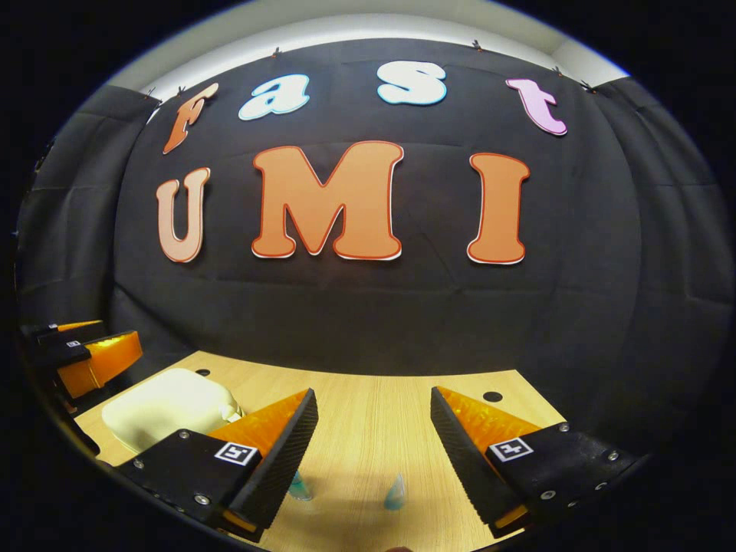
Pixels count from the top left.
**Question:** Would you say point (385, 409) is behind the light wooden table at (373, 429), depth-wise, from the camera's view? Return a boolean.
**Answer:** True

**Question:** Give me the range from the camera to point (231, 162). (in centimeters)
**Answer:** 51.6 centimeters

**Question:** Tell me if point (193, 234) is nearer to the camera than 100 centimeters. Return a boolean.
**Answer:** True

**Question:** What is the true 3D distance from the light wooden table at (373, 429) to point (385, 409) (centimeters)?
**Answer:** 7.9 centimeters

